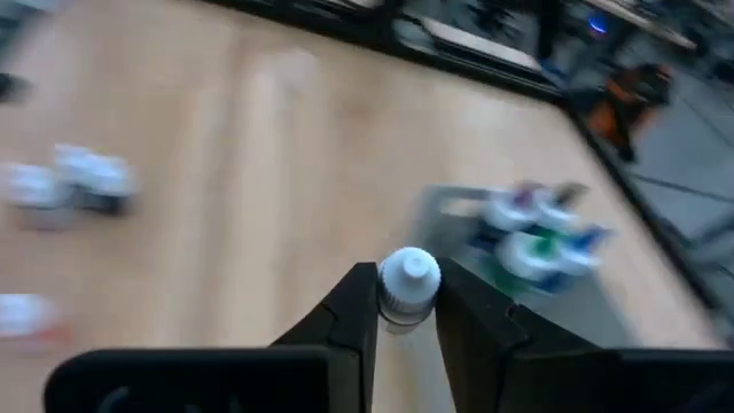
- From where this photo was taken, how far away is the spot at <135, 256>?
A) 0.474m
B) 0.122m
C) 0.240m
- C) 0.240m
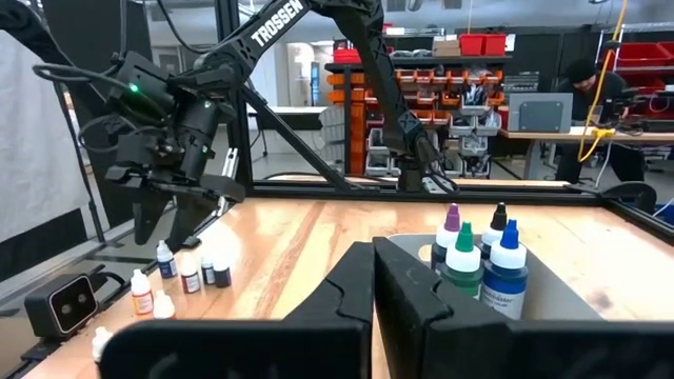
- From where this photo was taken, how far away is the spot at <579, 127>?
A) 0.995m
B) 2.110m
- B) 2.110m
